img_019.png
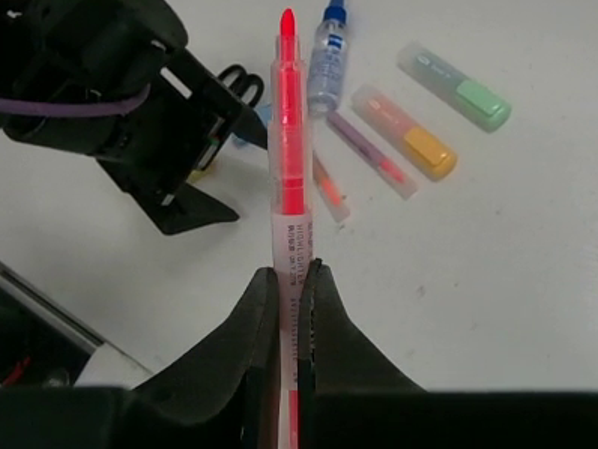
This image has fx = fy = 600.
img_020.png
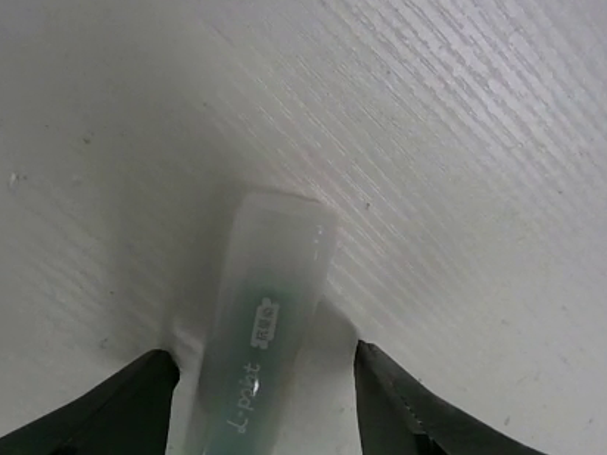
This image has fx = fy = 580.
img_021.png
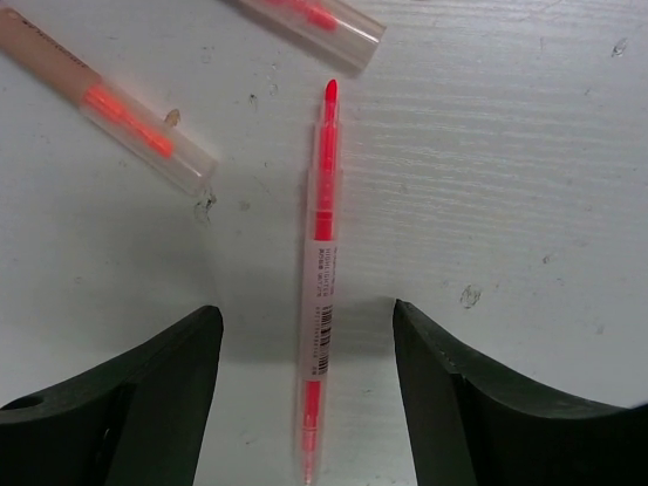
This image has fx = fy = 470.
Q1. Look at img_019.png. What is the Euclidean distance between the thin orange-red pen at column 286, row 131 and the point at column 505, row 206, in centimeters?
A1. about 34.8cm

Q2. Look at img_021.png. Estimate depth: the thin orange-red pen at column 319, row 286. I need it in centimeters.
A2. about 14.9cm

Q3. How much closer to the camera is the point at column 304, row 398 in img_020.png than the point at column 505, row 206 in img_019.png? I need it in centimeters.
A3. 28.7cm

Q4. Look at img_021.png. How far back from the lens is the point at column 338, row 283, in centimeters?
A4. about 14.9cm

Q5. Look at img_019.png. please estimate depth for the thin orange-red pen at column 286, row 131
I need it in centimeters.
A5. about 12.8cm

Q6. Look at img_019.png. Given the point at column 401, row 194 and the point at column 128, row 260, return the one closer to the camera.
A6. the point at column 401, row 194

